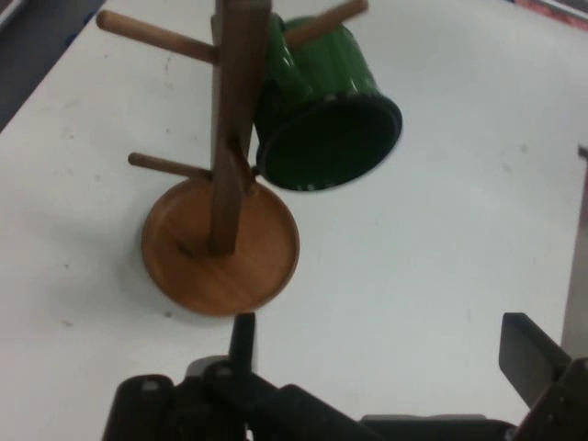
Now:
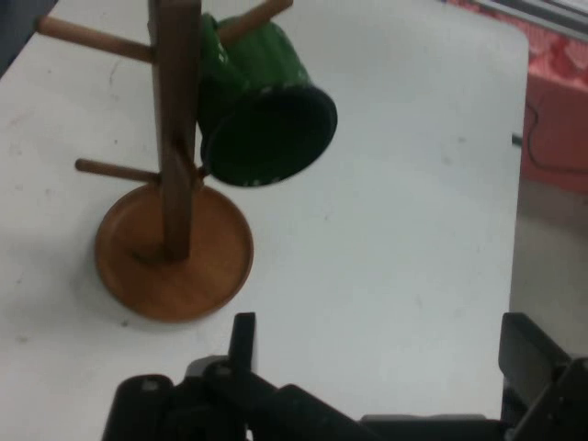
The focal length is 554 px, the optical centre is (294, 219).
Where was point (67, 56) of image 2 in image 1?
[126, 41]
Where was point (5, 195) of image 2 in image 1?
[59, 178]
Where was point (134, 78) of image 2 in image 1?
[191, 68]
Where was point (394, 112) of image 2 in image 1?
[454, 114]
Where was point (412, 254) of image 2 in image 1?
[463, 266]
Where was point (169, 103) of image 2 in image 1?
[228, 104]
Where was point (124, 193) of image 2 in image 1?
[174, 183]
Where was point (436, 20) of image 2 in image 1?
[505, 19]
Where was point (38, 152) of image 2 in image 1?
[92, 137]
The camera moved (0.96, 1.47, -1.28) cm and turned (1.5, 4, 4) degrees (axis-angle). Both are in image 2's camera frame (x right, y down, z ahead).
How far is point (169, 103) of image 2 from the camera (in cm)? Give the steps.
Same point in image 1: (228, 104)
Lens distortion: small
With the camera's turn undone = (228, 104) rotated by (-1.5, -4, -4) degrees = (181, 124)
Parallax in y = 124 - 103 = 21 px
Pixels from centre = 124 - 219 = -95 px
Depth = (focal length * move down - pixels from centre * move ahead) / parallax = (554 * 1.47 - (-95) * (-1.28)) / 21 = (814.38 - 121.6) / 21 = 692.78 / 21 = 33.0 cm
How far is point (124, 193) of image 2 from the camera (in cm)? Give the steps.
Same point in image 1: (174, 183)
Lens distortion: small
With the camera's turn undone = (174, 183) rotated by (-1.5, -4, -4) degrees = (131, 207)
Parallax in y = 207 - 193 = 14 px
Pixels from centre = 207 - 219 = -12 px
Depth = (focal length * move down - pixels from centre * move ahead) / parallax = (554 * 1.47 - (-12) * (-1.28)) / 14 = (814.38 - 15.36) / 14 = 799.02 / 14 = 57.1 cm
